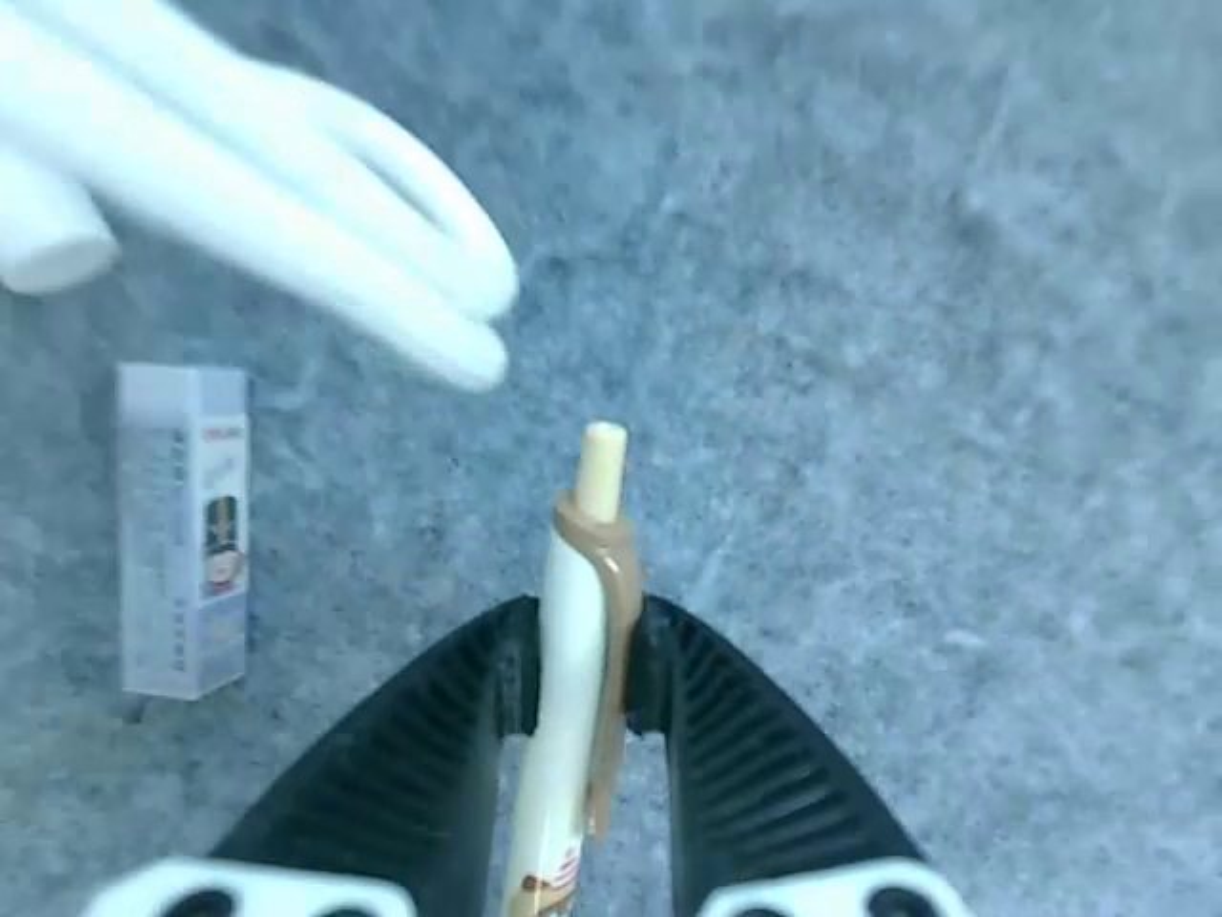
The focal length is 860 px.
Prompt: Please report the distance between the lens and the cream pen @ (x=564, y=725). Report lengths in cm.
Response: Somewhere near 12.4cm.

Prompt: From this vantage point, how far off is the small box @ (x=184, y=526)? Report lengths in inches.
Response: Approximately 6.0in.

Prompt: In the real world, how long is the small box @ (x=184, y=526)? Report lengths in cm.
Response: close to 6.0cm

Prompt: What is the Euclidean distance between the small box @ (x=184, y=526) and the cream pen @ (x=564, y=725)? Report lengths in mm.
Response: Straight line: 80mm.

